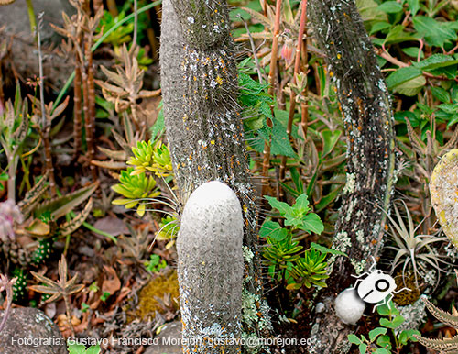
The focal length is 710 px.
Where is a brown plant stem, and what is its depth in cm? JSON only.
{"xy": [77, 108], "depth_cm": 100.4}
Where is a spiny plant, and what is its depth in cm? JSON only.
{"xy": [413, 247], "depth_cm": 78.9}
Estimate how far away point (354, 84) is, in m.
0.760
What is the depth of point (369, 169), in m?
0.776
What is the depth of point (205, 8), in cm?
64.5
